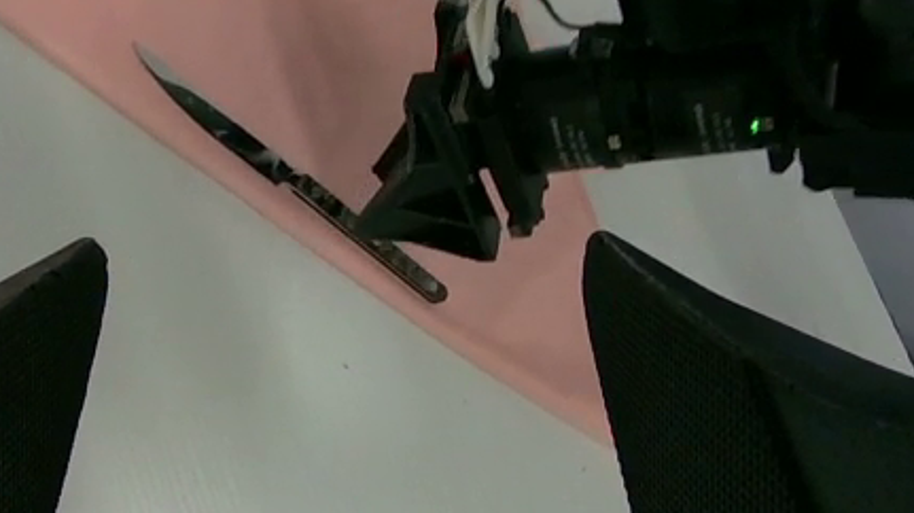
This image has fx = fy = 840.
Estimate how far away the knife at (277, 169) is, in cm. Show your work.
Physical size ≈ 22.6 cm
Edge pixels: (142, 64), (444, 298)
Size in the image = √((444 - 142)² + (298 - 64)²) = 382 px
Distance = focal length × physical size / size in the image = 840 × 22.6 / 382 = 49.7 cm
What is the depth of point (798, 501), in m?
0.076
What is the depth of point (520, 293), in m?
0.545
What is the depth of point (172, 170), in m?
0.454
